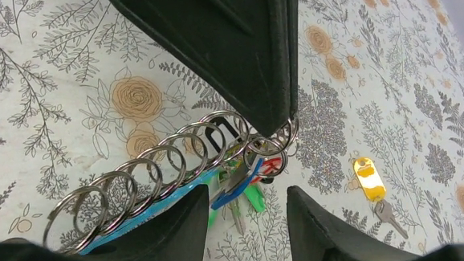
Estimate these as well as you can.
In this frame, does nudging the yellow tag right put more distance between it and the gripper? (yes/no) yes
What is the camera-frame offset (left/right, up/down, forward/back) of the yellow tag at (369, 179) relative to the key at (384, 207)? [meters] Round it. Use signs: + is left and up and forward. [0.01, 0.03, 0.00]
